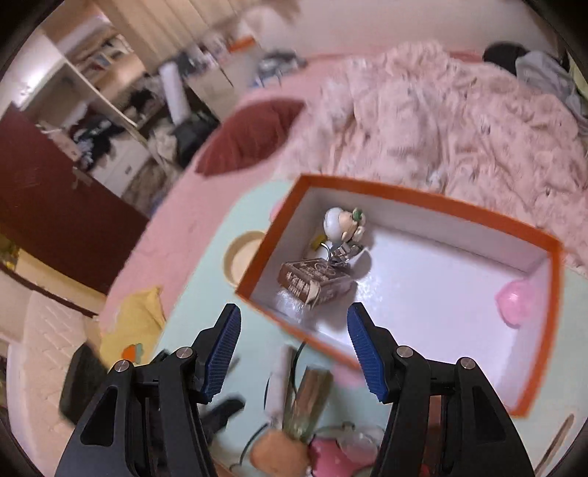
The photo places the box at pixel (423, 198) at a depth of 149 millimeters.
From where the picture was taken, pixel (289, 260) is about 222 millimeters away.
Relative to pixel (390, 181), pixel (205, 90) is further back by 850 millimeters.
Pixel (204, 118) appears at a camera distance of 1436 millimeters.
Pixel (267, 361) lies at roughly 208 millimeters from the camera.
The estimated depth of pixel (292, 244) from the camera is 221 millimeters.
The 3D distance between pixel (390, 181) and the box at pixel (423, 198) comes to 216 millimeters.
The estimated depth of pixel (245, 141) from the camera is 757 millimeters.
